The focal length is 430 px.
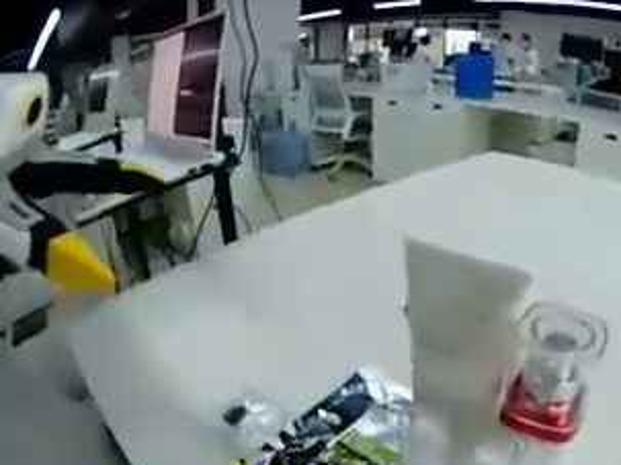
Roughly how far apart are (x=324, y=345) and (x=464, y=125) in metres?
2.59

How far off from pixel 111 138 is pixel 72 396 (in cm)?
118.9

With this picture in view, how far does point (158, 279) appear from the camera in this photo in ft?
2.00

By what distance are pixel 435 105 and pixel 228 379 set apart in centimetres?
272.9

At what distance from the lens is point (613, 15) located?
3.86 m

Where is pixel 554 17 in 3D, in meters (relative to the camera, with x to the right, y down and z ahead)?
(2.794, -2.847, 4.301)

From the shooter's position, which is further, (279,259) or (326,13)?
(326,13)

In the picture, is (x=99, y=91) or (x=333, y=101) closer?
(x=99, y=91)

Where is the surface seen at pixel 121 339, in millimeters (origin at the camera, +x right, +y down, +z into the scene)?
(-234, 117, 477)

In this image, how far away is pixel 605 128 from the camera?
6.281 ft

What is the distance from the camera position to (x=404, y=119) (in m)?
2.98

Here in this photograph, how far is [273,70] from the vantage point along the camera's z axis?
425.4cm

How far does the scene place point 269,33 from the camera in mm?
4315

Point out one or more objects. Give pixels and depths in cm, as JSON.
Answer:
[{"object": "red collar", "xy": [554, 382], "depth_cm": 15.1}, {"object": "tall white tube", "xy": [464, 339], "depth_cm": 17.8}]

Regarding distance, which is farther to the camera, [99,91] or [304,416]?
[99,91]

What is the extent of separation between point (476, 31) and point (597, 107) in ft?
8.73

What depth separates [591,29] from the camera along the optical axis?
403.6 cm

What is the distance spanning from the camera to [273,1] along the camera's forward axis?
4287mm
